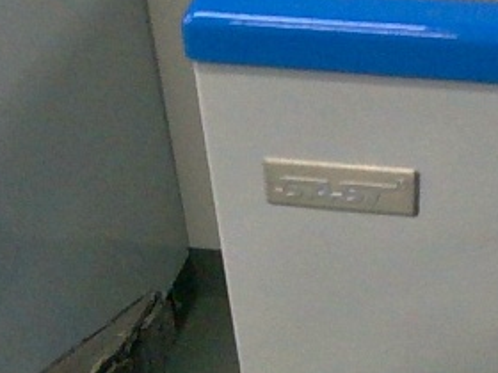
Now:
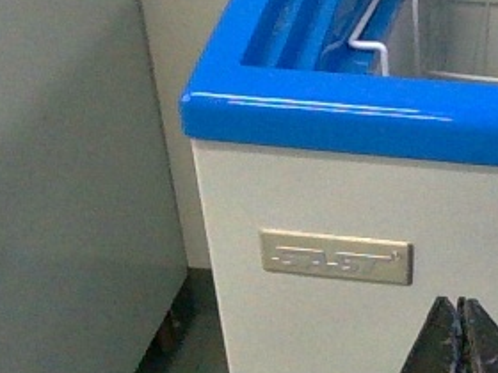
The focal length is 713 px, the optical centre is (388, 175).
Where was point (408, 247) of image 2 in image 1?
[414, 175]
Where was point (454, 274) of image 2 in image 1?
[460, 203]
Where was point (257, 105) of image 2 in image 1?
[261, 24]
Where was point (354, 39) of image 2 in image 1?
out of view
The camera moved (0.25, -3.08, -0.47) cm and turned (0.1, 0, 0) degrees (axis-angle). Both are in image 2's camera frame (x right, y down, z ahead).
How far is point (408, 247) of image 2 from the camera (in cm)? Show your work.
Match in image 1: (414, 175)
Lens distortion: small
Corrected for the turn = (414, 175) rotated by (-0.1, 0, 0) degrees = (414, 176)
Parallax in y = 176 - 247 = -71 px
Pixels from centre = 176 - 175 = 1 px
Depth = (focal length · move down - pixels from centre · move ahead) / parallax = (713 · (-3.08) - 1 · (-0.47)) / (-71) = (-2196.04 - (-0.47)) / (-71) = -2195.57 / (-71) = 30.9 cm
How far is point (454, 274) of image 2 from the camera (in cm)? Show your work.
Match in image 1: (460, 203)
Lens distortion: small
Corrected for the turn = (460, 203) rotated by (-0.1, 0, 0) degrees = (460, 204)
Parallax in y = 204 - 274 = -70 px
Pixels from centre = 204 - 175 = 29 px
Depth = (focal length · move down - pixels from centre · move ahead) / parallax = (713 · (-3.08) - 29 · (-0.47)) / (-70) = (-2196.04 - (-13.63)) / (-70) = -2182.41 / (-70) = 31.2 cm
